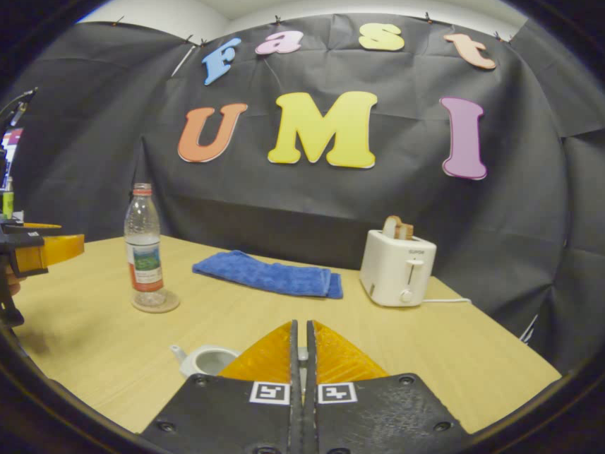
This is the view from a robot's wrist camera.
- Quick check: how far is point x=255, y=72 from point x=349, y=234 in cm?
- 84.5 cm.
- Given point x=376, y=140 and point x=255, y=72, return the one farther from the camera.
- Point x=255, y=72.
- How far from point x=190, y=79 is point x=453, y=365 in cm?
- 139.8 cm.
